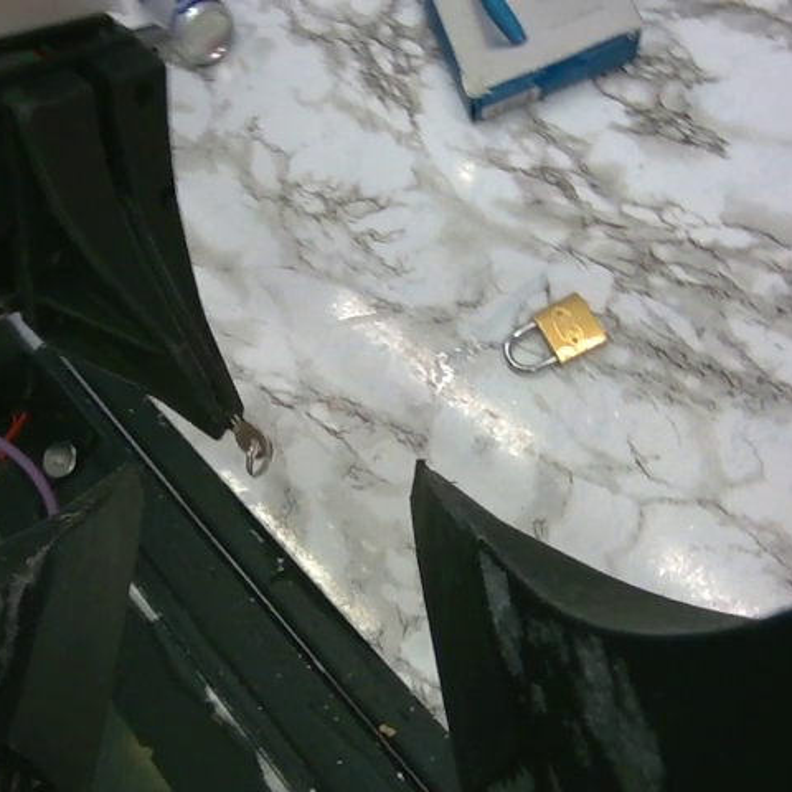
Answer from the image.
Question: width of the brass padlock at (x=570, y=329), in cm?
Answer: Around 3.5 cm.

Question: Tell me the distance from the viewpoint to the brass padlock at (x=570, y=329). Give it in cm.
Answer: Around 39.6 cm.

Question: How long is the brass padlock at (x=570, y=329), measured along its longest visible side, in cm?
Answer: Around 5.8 cm.

